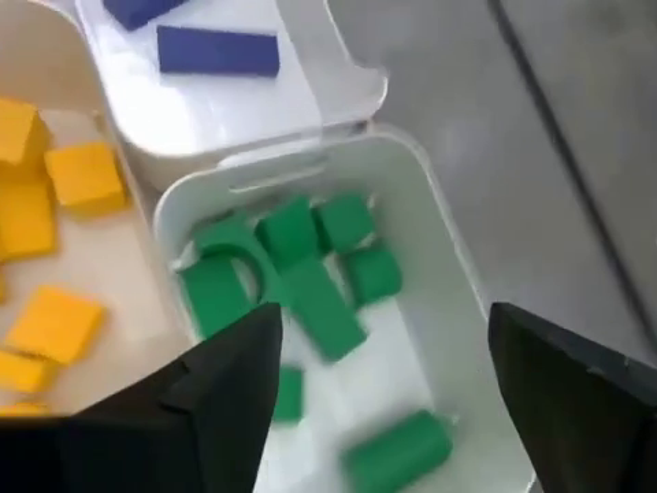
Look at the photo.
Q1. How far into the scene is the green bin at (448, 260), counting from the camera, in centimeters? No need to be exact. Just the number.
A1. 24

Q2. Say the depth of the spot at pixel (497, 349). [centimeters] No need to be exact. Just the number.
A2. 10

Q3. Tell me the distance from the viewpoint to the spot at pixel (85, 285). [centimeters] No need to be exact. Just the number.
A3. 25

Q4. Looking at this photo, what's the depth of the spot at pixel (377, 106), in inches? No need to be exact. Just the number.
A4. 9

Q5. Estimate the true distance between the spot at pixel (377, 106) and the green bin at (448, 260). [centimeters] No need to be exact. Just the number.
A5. 9

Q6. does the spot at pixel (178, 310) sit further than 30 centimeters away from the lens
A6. No

